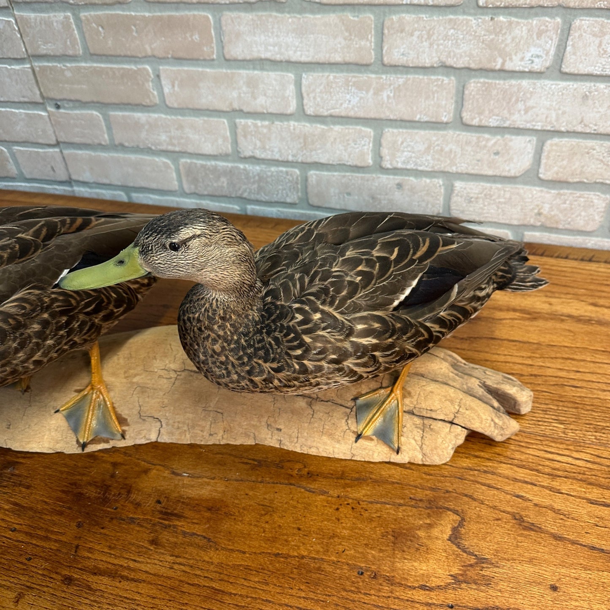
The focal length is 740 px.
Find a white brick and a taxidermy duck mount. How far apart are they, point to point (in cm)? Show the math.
White brick: pixel (470, 42), depth ~ 82.0 cm
Taxidermy duck mount: pixel (319, 297), depth ~ 64.3 cm
Difference in the image plane ~ 33.1 cm
Depth difference = 82.0 - 64.3 = 17.7 cm
Total distance = sqrt(difference in the image plane**2 + depth difference**2) = sqrt(33.1**2 + 17.7**2) = 37.5 cm
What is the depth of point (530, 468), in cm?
68.9
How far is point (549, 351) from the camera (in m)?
0.80
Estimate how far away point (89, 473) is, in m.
0.70
